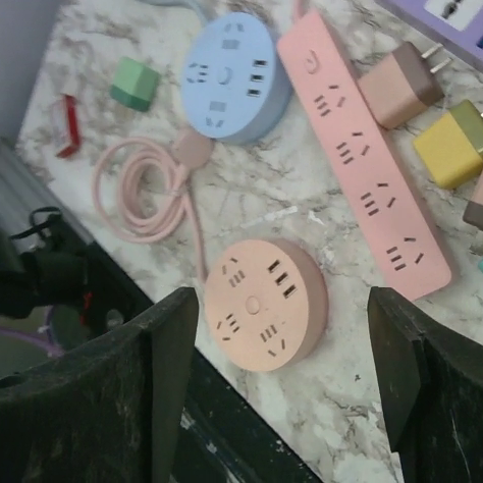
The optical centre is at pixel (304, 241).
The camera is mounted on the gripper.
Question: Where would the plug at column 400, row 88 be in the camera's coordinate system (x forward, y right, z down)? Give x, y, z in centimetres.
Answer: (30.0, 6.6, -10.4)

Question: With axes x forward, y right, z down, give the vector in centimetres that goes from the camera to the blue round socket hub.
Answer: (37.5, -5.8, -13.2)

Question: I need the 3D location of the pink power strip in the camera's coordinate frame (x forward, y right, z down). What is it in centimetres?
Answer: (29.1, 7.4, 1.4)

